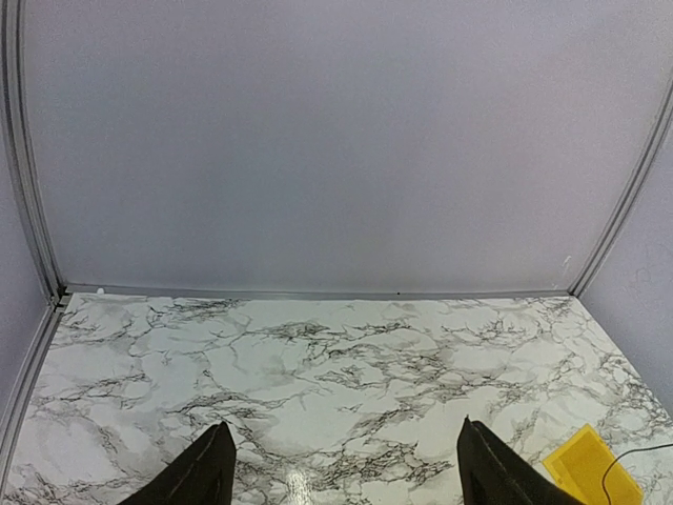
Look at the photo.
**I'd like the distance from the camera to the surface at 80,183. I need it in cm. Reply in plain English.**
From where the picture was taken, the surface at 80,183 is about 41.7 cm away.

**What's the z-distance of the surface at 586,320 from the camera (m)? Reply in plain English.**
Looking through the camera, the surface at 586,320 is about 0.707 m away.

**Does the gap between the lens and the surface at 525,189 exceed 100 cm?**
no

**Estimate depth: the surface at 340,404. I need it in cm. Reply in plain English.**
From the lens, the surface at 340,404 is about 43.9 cm away.

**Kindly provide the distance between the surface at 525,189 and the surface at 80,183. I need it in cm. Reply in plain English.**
A straight line from the surface at 525,189 to the surface at 80,183 would be 75.0 cm long.

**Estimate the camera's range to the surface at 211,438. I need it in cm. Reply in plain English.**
The surface at 211,438 has a depth from the camera of 8.1 cm.

